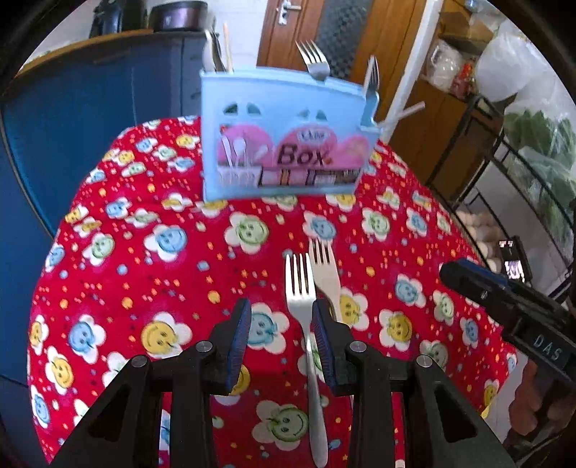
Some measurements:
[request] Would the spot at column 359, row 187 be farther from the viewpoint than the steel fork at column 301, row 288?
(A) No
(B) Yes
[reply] (B)
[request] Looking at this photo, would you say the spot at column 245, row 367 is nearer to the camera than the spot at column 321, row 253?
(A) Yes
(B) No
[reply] (A)
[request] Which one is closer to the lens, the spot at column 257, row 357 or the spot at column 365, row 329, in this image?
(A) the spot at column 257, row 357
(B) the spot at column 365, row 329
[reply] (A)
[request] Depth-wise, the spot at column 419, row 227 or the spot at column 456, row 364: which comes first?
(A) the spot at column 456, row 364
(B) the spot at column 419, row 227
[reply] (A)
